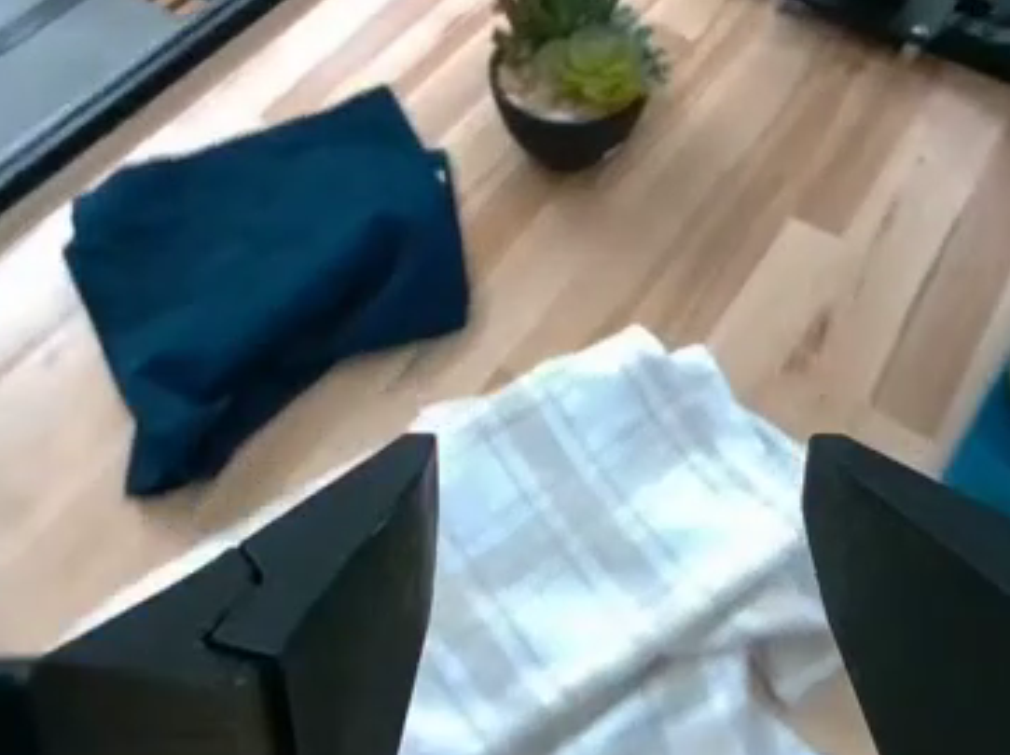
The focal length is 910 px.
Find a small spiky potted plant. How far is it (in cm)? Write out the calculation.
Location: (580, 65)
Endpoints: (489, 63), (636, 16)
Span in the image = √((636 - 489)² + (63 - 16)²) = 154 px
Actual span ≈ 9.7 cm
Distance from the camera = focal length × actual span / span in the image = 910 × 9.7 / 154 = 57.3 cm
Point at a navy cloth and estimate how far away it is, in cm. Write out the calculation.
Location: (267, 247)
Endpoints: (102, 344), (456, 231)
Span in the image = √((456 - 102)² + (344 - 231)²) = 372 px
Actual span ≈ 20.9 cm
Distance from the camera = focal length × actual span / span in the image = 910 × 20.9 / 372 = 51.1 cm
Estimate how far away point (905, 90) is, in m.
0.646
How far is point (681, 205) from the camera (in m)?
0.580
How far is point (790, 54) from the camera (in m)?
0.664
